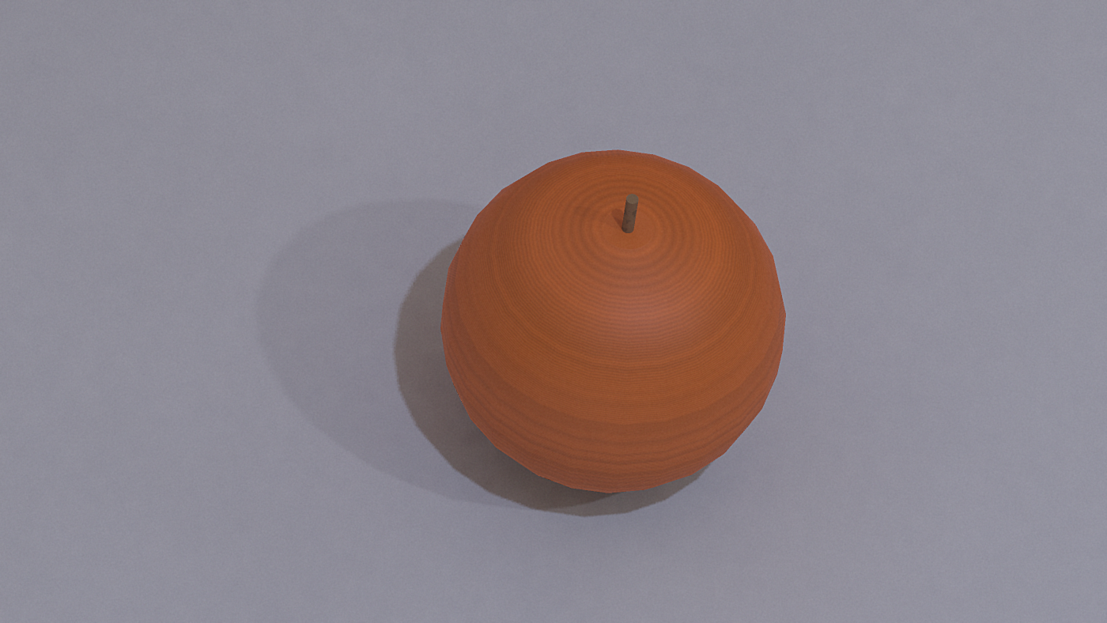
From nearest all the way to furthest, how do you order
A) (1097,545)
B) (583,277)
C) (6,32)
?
(583,277)
(1097,545)
(6,32)

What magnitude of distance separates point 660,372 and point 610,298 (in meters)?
0.018

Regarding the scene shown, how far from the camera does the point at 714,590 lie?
812mm

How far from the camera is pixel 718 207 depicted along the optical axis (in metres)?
0.793

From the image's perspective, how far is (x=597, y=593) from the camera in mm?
809

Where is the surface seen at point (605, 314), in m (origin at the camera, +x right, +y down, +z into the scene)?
(0.010, 0.001, 0.773)

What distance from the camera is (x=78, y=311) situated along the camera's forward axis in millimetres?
840

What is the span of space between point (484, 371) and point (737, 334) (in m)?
0.052

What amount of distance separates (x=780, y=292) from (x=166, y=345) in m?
0.137

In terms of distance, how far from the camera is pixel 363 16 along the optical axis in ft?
2.930

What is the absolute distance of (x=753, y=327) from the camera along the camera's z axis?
78.6 cm

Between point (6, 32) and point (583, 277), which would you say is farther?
point (6, 32)

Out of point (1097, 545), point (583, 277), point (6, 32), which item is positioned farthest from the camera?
point (6, 32)

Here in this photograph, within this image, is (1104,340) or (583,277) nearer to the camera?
(583,277)

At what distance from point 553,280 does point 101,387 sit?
0.371 feet

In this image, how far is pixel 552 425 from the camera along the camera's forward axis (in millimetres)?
782

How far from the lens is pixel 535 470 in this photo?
31.47 inches

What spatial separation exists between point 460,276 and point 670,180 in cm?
4.8

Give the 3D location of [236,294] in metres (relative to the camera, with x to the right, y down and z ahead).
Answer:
(-0.070, -0.004, 0.845)

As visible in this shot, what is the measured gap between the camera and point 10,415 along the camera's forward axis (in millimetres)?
823

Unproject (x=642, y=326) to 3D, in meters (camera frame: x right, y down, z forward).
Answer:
(0.018, 0.003, 0.774)

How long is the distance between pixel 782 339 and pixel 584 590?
0.068 meters
